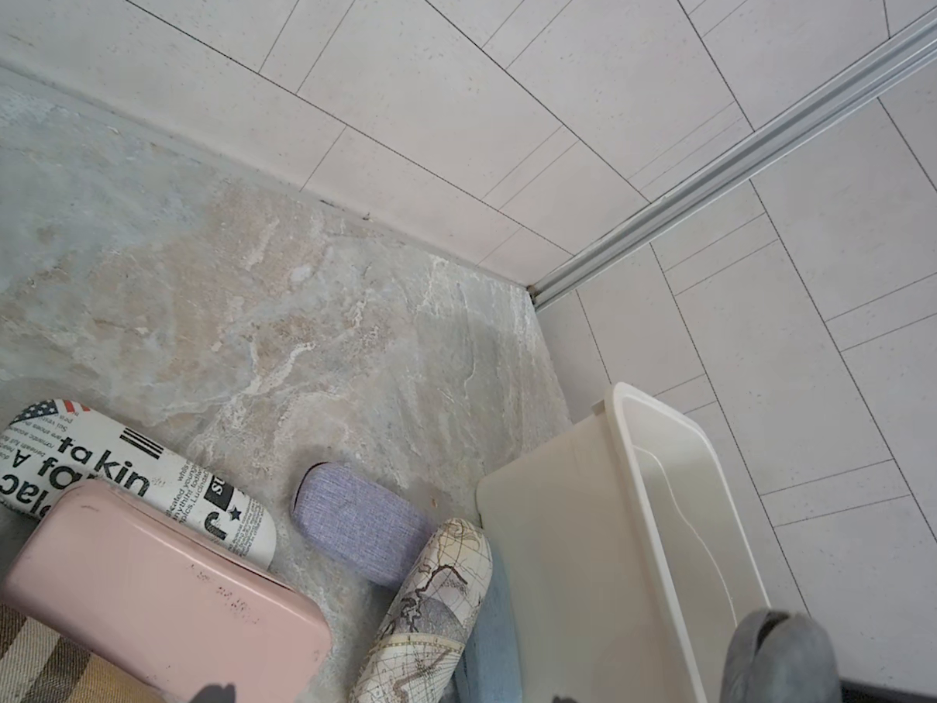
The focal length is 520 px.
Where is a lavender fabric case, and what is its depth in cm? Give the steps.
Pixel: (352, 516)
Endpoints: (336, 559), (379, 486)
Apparent span = √((379 − 336)² + (559 − 486)²) = 85 px
Actual span ≈ 5.9 cm
Distance from the camera = focal length × actual span ÷ apparent span = 520 × 5.9 ÷ 85 = 36.1 cm
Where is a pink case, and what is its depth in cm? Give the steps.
Pixel: (119, 578)
Endpoints: (36, 530), (305, 684)
Apparent span = √((305 − 36)² + (684 − 530)²) = 310 px
Actual span ≈ 15.9 cm
Distance from the camera = focal length × actual span ÷ apparent span = 520 × 15.9 ÷ 310 = 26.7 cm
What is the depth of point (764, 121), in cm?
61.7
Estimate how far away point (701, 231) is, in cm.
68.5
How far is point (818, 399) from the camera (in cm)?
58.5
